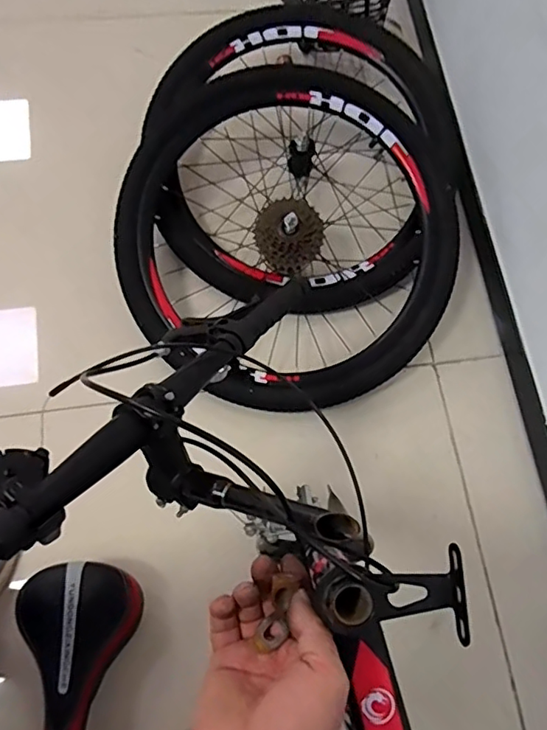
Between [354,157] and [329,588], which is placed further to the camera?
[354,157]

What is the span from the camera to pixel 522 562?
0.876m

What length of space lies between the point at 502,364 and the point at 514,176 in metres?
0.387

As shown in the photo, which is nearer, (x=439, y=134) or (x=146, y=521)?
(x=146, y=521)

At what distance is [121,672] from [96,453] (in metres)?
0.534

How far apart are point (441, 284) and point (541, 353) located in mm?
222

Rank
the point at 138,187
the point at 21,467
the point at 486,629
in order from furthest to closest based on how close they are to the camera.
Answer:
1. the point at 138,187
2. the point at 486,629
3. the point at 21,467

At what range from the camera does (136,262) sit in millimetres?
899

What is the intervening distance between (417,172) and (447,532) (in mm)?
573

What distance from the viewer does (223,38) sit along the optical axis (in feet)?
3.365

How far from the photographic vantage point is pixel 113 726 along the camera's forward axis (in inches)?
29.11

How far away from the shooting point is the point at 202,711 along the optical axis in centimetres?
33.2

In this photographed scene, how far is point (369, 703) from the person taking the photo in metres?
0.359

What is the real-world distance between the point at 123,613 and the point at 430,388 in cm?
58.6

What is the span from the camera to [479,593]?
808 mm

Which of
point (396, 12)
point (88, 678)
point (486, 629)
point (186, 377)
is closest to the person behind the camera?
point (186, 377)

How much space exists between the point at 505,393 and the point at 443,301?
0.202 metres

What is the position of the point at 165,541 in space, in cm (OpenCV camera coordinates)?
(-16.7, 27.4, 83.9)

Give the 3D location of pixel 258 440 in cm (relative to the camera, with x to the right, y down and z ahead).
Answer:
(-2.5, 12.6, 90.5)

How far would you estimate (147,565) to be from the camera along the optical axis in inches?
32.65

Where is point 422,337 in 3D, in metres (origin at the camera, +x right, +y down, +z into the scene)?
(0.236, -0.041, 0.889)

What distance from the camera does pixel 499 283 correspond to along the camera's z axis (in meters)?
0.983

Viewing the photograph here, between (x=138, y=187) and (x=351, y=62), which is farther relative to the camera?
(x=351, y=62)
